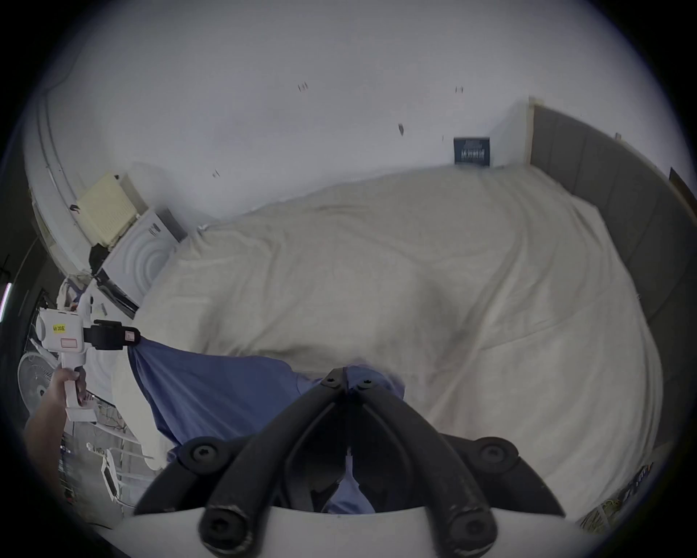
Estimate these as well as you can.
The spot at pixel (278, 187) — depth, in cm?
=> 96.5 centimeters.
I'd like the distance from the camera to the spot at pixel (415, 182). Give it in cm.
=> 68.8 centimeters.
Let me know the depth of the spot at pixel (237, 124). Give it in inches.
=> 27.5 inches.
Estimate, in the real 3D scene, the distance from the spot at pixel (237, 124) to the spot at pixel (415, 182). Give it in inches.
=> 33.6 inches.
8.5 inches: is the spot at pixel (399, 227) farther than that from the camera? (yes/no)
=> Yes.
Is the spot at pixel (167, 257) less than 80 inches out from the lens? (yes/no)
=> Yes.
